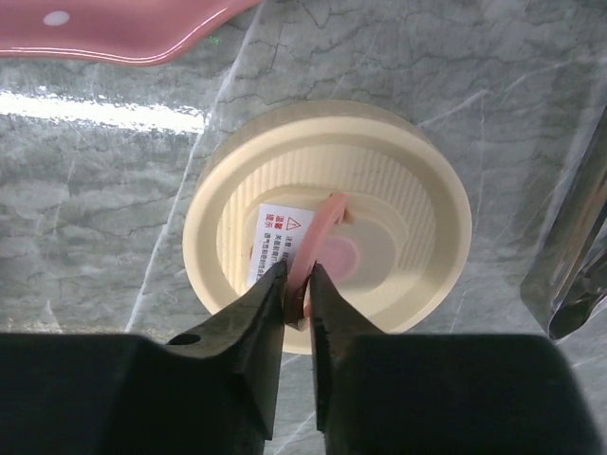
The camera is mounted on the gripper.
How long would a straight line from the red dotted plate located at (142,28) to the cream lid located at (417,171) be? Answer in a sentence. The cream lid located at (417,171) lies at a distance from the red dotted plate located at (142,28) of about 10.1 centimetres.
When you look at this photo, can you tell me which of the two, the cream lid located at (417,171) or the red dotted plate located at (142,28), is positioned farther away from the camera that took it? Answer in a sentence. In this photo, of the cream lid located at (417,171) and the red dotted plate located at (142,28), the more distant one is the cream lid.
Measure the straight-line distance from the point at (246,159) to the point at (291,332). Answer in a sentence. The point at (291,332) lies at a distance from the point at (246,159) of about 8.8 centimetres.
